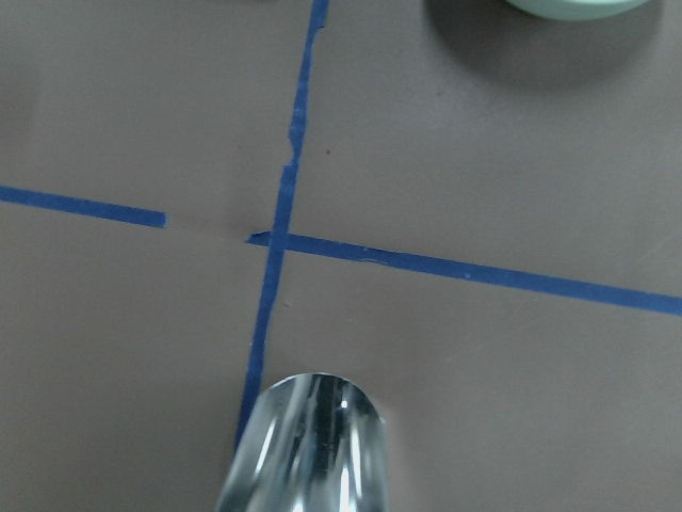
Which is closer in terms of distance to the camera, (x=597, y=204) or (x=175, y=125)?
(x=597, y=204)

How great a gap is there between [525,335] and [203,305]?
0.630 feet

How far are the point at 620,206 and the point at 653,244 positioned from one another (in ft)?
0.092

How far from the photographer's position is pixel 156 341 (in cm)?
30.4

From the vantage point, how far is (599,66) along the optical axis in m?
0.285

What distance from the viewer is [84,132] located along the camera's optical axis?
1.028 feet

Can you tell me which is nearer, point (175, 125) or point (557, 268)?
point (557, 268)

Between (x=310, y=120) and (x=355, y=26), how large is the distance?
63mm

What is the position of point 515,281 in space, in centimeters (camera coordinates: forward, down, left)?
(28.4, 1.5, -10.0)

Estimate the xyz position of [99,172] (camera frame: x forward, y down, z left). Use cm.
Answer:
(31.1, -5.2, 15.3)

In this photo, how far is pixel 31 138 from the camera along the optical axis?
12.46 inches

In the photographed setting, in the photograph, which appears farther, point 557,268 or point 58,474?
point 58,474

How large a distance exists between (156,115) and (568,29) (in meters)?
0.254

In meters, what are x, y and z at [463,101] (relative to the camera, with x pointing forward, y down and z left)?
(0.292, -0.090, -0.071)

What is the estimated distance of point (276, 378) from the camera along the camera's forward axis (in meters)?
0.296

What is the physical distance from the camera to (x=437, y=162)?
29.2cm

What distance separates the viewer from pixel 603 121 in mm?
283

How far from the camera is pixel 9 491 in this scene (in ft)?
1.012

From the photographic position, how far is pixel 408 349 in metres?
0.289

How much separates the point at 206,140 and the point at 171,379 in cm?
14.9

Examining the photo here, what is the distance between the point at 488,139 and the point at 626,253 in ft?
0.332
